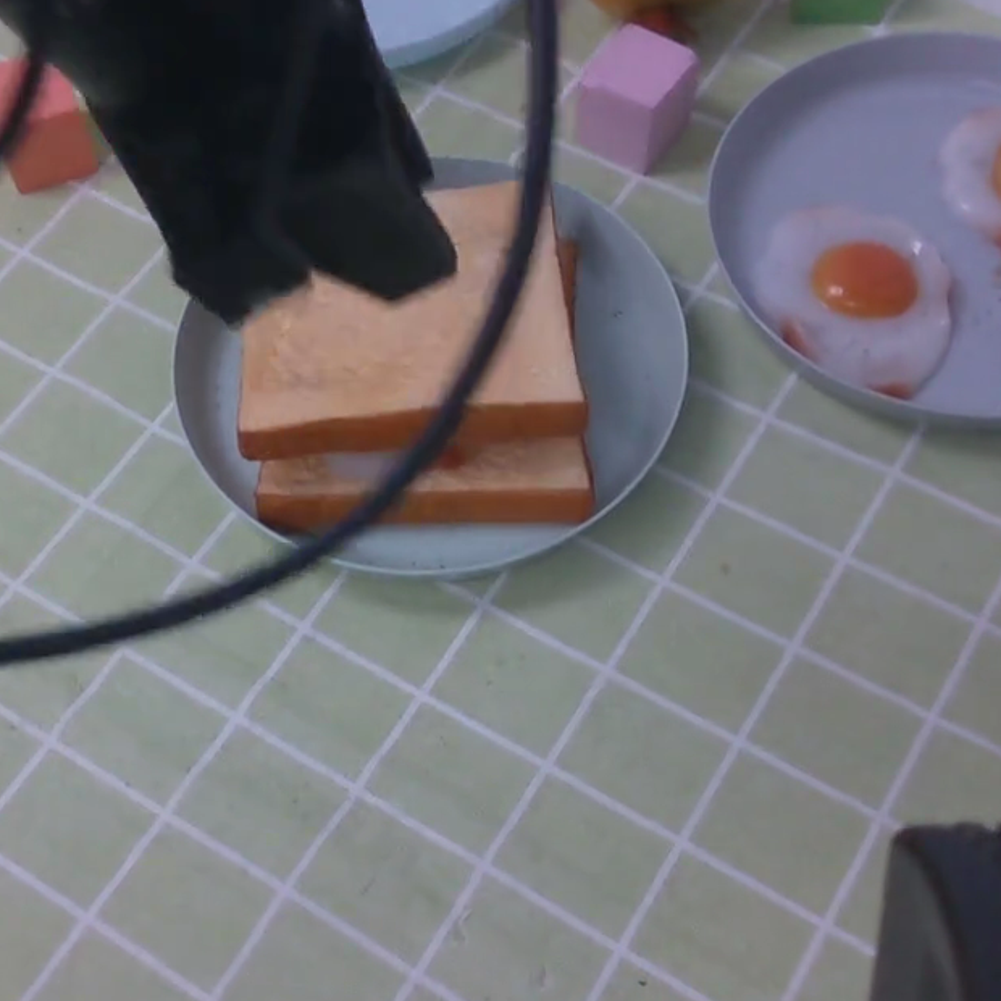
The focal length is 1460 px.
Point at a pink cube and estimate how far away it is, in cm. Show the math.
Pixel: (638, 94)
Opposite edges: (580, 72), (689, 122)
Apparent size = √((689 - 580)² + (122 - 72)²) = 120 px
True size ≈ 4.9 cm
Depth = focal length × true size / apparent size = 1460 × 4.9 / 120 = 59.6 cm
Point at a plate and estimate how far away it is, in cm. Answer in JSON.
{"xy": [630, 330], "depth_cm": 54.4}
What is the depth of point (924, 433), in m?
0.521
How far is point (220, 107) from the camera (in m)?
0.289
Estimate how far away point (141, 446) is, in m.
0.535
